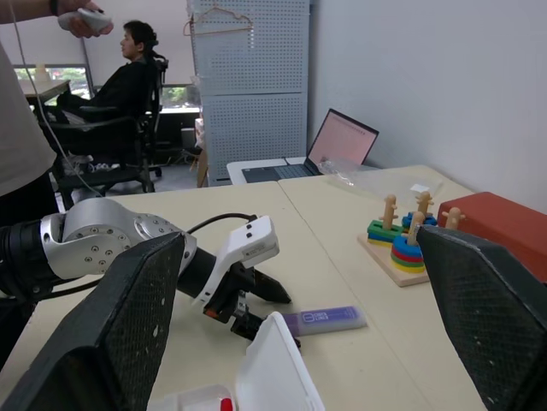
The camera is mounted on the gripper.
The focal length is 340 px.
the surface at (180,337) range from camera (millimeters) ... 366
the surface at (396,235) rearward offset from the surface at (260,357) (millimeters) ... 228
deeper object, the surface at (399,338) vs the surface at (339,183) ... surface at (339,183)
the surface at (300,156) distance from lens (millimeters) ... 1409
measured depth of the surface at (67,255) (millimeters) ... 282
estimated 3D distance, the surface at (180,337) to the surface at (300,156) (millimeters) ... 1123
